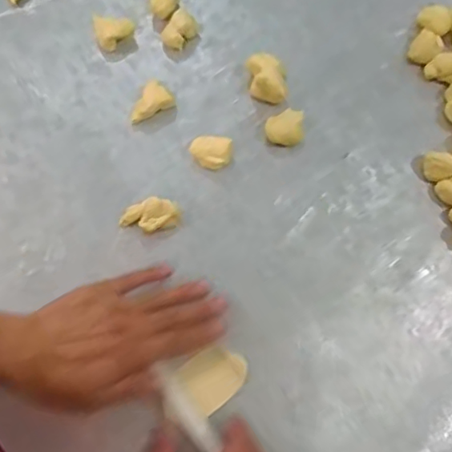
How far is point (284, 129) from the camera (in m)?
0.577
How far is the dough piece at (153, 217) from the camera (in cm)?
55.8
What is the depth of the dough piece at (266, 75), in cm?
59.5
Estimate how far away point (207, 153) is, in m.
0.567
